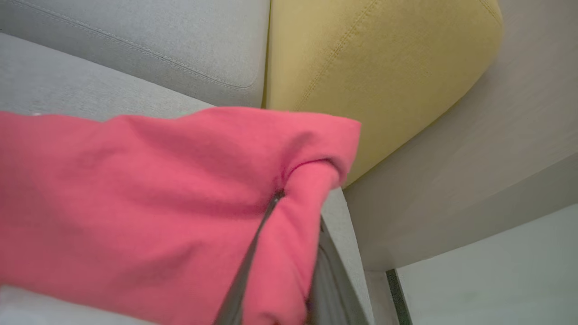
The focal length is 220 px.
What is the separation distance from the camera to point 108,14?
1.104 feet

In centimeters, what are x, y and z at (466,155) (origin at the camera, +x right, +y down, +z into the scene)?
(34.8, -5.0, 42.9)

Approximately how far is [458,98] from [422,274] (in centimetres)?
57.3

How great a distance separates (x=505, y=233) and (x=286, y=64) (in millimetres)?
690

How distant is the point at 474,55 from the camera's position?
35.4 centimetres

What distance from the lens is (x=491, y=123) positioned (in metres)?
0.403

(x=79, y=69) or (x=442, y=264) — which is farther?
(x=442, y=264)

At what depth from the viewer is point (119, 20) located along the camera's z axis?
13.49 inches

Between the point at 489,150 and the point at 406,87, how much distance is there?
0.195 metres

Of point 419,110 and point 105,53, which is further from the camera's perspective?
point 419,110

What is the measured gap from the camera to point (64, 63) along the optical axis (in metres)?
0.236

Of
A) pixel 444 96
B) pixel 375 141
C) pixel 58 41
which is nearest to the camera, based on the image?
pixel 58 41

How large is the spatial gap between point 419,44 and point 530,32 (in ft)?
0.804

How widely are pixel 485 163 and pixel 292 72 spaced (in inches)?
15.90

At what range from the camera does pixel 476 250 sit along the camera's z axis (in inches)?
23.82

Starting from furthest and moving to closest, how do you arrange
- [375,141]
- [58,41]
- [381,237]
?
[381,237], [375,141], [58,41]

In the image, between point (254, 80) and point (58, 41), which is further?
point (254, 80)

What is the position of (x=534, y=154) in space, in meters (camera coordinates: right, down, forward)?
(0.394, -0.042, 0.339)

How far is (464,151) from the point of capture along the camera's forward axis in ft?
1.421

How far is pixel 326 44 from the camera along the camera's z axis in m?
0.371

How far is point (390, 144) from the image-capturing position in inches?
20.09

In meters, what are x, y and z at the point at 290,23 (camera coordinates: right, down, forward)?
(0.002, -0.394, 0.550)

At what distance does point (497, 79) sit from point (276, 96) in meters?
0.437
